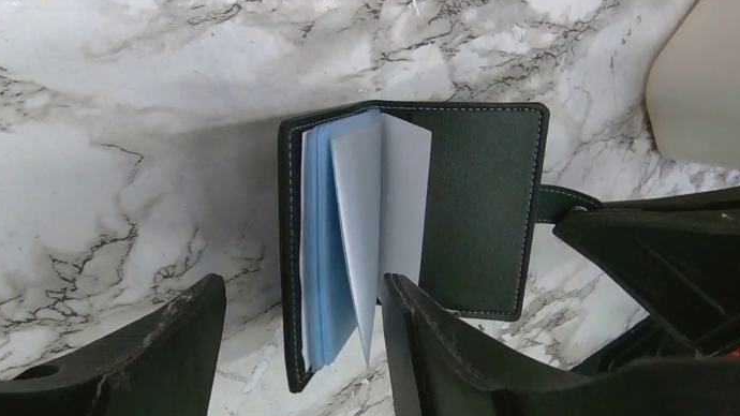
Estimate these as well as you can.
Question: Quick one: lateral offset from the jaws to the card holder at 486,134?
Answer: 3.0 inches to the right

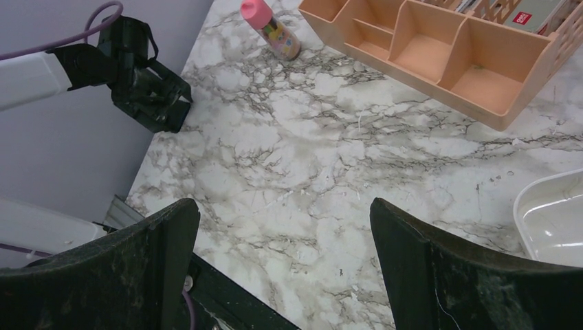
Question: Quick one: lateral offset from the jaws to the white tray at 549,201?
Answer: 10.4 inches to the right

